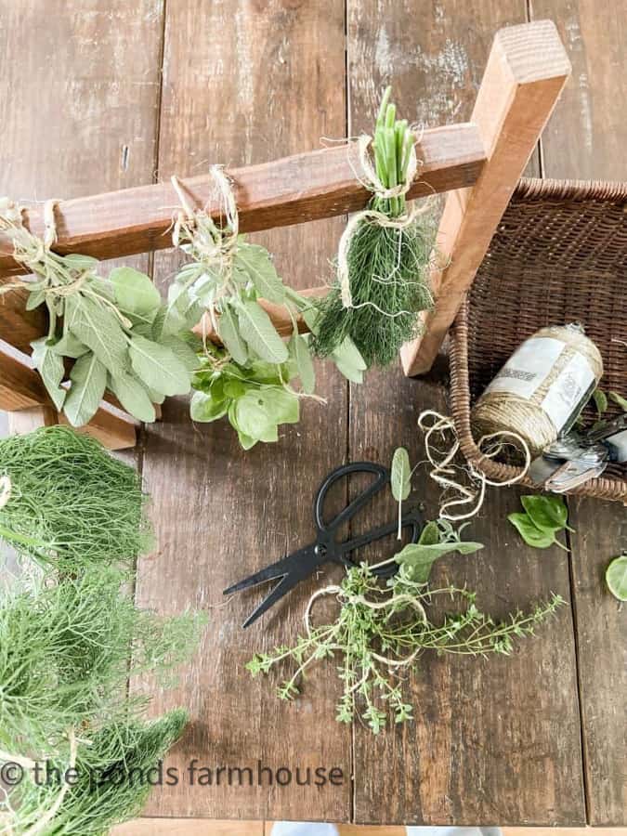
Question: I'd like the distance from the camera to the scissors. Roughly is fine. Tell me briefly.
Answer: In camera coordinates, the scissors has a depth of 0.86 metres.

Question: I'd like the distance from the camera to the spot at (517, 44). Roughly is fine. Tell me briefly.
Answer: In camera coordinates, the spot at (517, 44) has a depth of 0.60 metres.

Question: I'd like the distance from the camera to the spool of twine. Roughly is fine. Tell me briefly.
Answer: In camera coordinates, the spool of twine has a depth of 0.84 metres.

